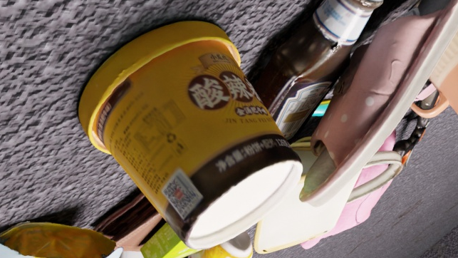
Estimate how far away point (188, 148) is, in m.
0.385
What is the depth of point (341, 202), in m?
0.722
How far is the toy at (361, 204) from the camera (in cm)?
89.3
